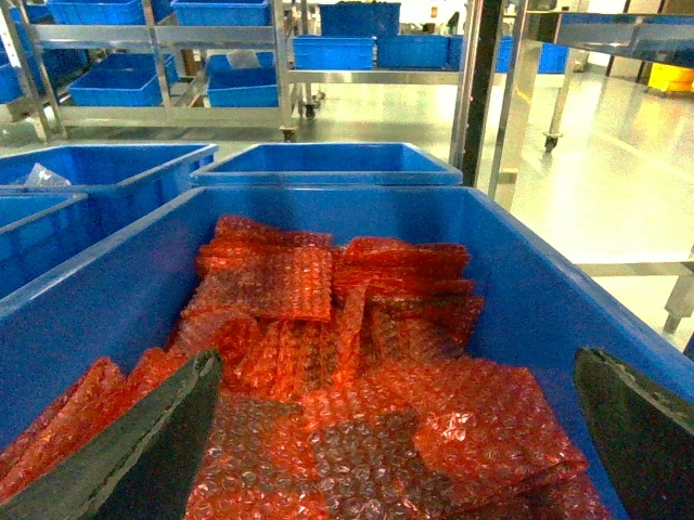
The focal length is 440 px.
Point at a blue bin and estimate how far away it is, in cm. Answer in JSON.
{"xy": [372, 163], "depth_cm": 96.8}
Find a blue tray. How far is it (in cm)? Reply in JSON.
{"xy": [110, 172], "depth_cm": 95.7}
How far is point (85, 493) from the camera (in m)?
0.060
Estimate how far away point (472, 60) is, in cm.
71.7
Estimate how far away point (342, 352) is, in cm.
33.4
